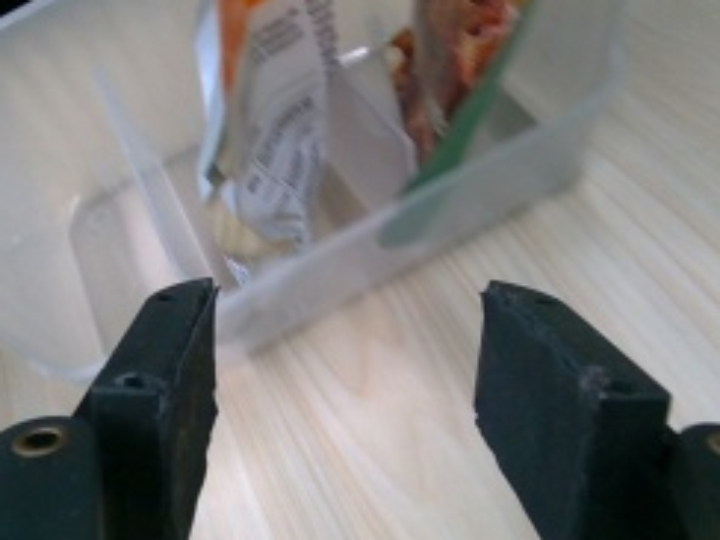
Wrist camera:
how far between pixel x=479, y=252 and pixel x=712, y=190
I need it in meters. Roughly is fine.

0.09 meters.

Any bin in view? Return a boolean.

True

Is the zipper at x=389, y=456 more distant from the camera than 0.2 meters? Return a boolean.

I can't find the zipper in this picture.

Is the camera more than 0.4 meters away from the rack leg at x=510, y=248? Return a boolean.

I don't see the rack leg anywhere in the frame.

